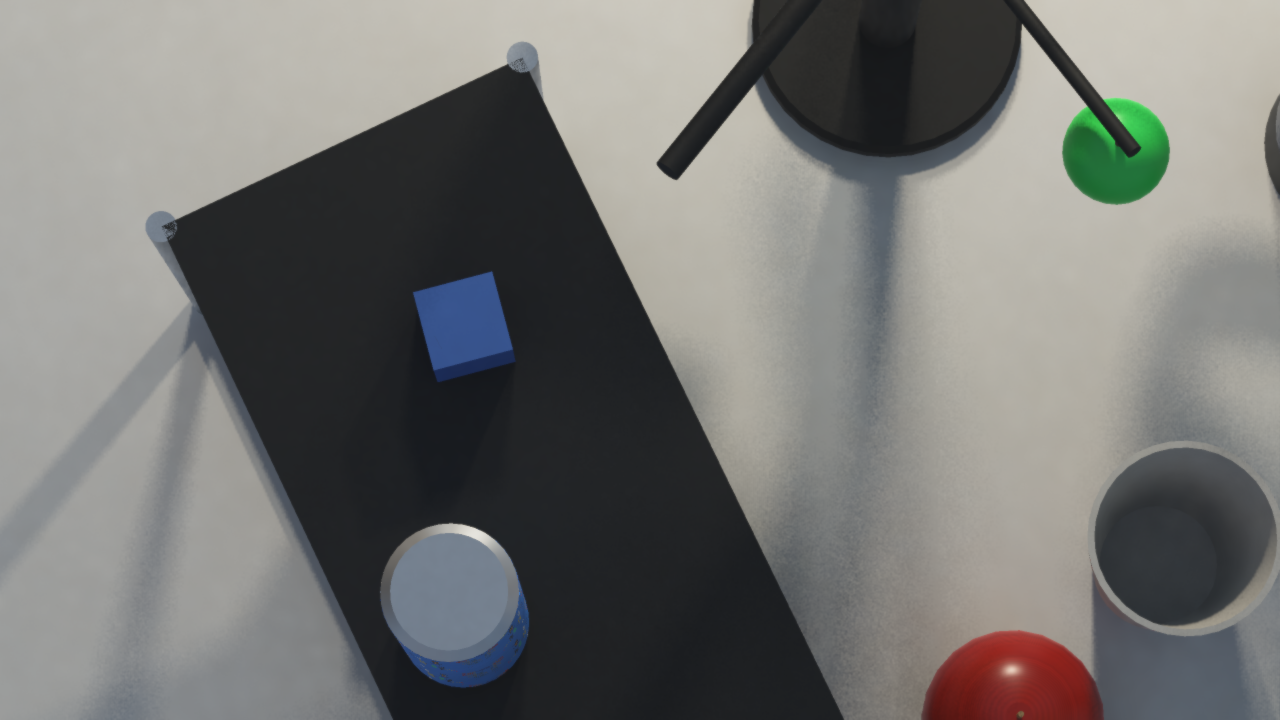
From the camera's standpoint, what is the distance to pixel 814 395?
80.12 inches

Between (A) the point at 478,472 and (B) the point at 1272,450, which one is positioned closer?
(A) the point at 478,472

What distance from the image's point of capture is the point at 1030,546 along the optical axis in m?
2.024

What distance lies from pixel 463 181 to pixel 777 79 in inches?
9.40

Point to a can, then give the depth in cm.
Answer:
[455,605], 169.4 cm

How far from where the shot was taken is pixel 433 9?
6.769 ft

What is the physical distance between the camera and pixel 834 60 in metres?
2.044

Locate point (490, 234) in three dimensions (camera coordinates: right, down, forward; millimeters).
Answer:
(-62, -52, 1852)

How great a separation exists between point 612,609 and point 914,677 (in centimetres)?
23.5

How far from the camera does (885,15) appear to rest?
1.983 m

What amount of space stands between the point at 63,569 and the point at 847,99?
0.417 m

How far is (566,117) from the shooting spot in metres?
2.055

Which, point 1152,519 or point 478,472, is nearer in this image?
point 478,472

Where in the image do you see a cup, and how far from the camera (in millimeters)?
[1184,539], 2020 millimeters

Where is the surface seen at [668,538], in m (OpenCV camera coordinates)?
(0.012, 0.073, 1.832)

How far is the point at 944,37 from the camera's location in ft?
6.711

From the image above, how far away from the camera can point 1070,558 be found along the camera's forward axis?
6.638 ft

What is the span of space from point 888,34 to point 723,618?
32.7 centimetres
